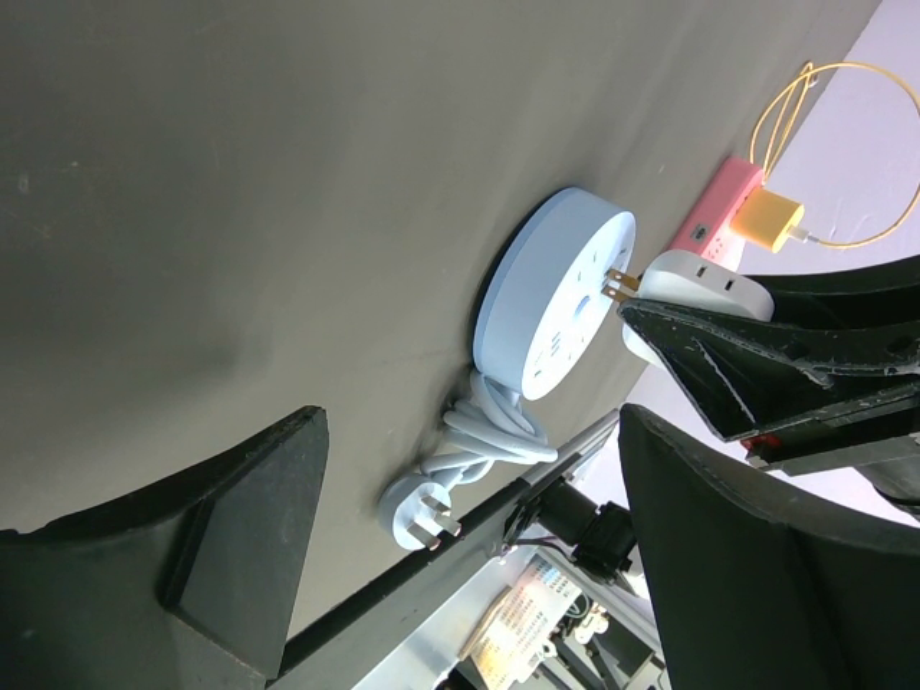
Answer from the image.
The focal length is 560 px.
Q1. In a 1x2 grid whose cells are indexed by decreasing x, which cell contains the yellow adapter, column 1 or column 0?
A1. Column 0.

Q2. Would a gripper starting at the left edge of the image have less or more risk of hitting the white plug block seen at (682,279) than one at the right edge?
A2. Less.

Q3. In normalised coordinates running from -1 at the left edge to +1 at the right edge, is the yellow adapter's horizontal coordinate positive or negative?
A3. Positive.

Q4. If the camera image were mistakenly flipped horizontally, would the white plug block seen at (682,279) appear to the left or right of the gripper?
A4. Left.

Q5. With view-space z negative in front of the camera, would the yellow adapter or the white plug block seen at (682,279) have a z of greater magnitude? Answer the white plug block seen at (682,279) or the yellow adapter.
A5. The yellow adapter.

